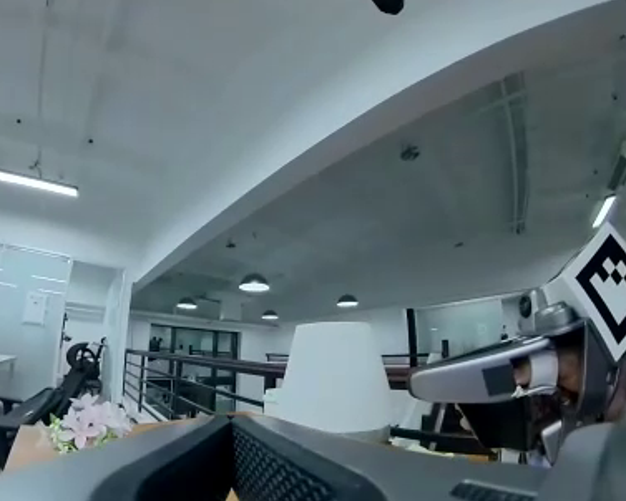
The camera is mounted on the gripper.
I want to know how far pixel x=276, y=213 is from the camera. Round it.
~387 cm.
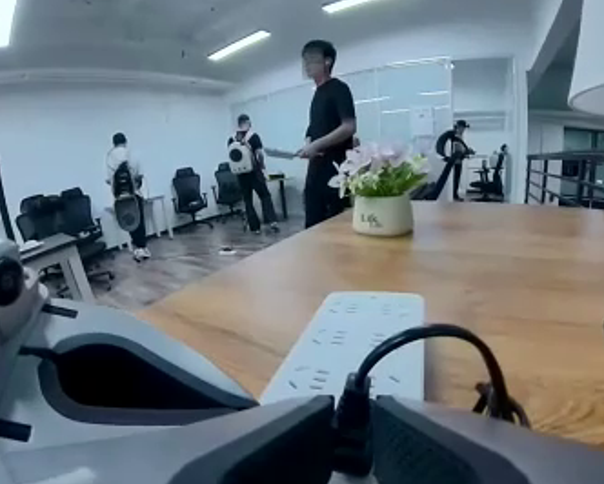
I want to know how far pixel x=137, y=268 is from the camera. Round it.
~335 cm.
